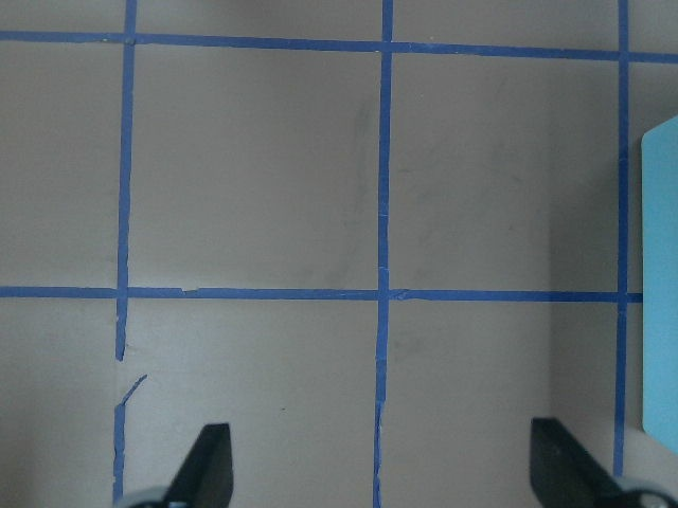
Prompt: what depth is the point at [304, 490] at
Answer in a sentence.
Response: I'd say 0.470 m.

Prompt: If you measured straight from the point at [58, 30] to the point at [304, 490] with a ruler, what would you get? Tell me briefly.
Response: About 0.493 m apart.

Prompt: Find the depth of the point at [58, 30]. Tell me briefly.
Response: Roughly 0.458 m from the viewpoint.

